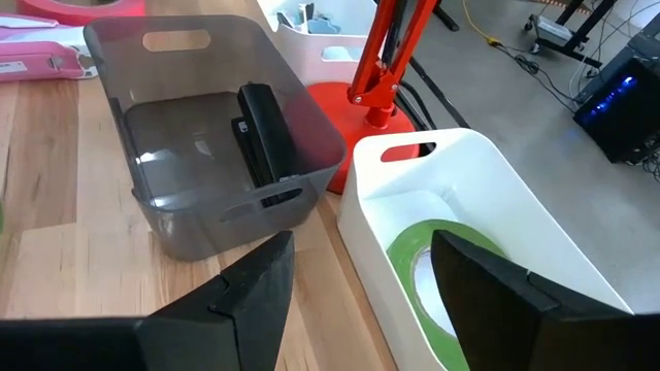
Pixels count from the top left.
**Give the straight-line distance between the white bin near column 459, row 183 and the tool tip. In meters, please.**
0.243 m

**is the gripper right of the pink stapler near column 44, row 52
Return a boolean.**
true

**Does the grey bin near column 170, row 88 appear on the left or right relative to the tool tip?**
left

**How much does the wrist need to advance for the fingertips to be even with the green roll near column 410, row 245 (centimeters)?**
13.7 cm

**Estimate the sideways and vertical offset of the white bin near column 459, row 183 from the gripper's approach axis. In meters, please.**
right: 0.109 m; down: 0.057 m

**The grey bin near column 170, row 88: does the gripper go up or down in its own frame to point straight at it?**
up

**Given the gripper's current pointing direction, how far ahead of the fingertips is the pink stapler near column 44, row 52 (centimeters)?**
21.7 cm

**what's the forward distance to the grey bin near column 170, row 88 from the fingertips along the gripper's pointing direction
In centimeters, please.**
24.2 cm

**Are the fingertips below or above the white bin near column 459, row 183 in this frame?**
below

